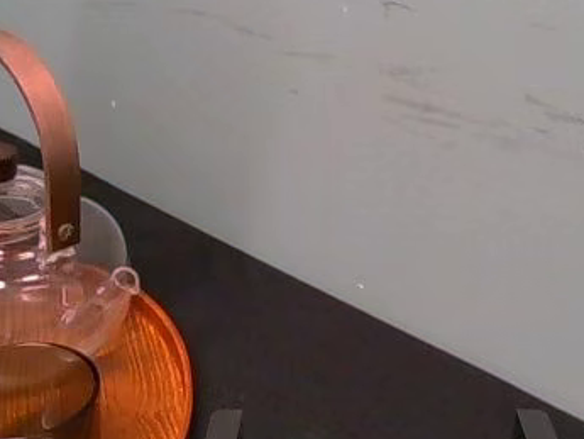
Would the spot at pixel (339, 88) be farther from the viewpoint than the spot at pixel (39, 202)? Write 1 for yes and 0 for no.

1

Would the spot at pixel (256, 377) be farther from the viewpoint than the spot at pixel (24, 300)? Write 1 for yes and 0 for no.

1

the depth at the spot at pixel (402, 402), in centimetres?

Approximately 41.1 centimetres

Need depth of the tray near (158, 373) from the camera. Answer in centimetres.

Approximately 41.2 centimetres

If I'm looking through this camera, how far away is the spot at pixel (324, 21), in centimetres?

Approximately 47.1 centimetres

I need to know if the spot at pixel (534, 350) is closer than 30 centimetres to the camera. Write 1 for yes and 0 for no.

0

